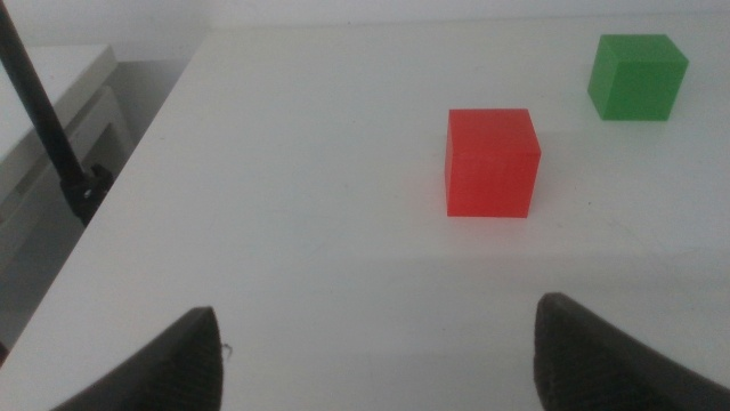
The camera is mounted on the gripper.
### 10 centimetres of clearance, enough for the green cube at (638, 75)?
Yes

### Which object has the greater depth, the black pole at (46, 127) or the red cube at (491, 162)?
Between the red cube at (491, 162) and the black pole at (46, 127), the one that lies farther from the camera is the black pole.

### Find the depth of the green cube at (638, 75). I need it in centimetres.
The distance from the camera to the green cube at (638, 75) is 37.8 centimetres.

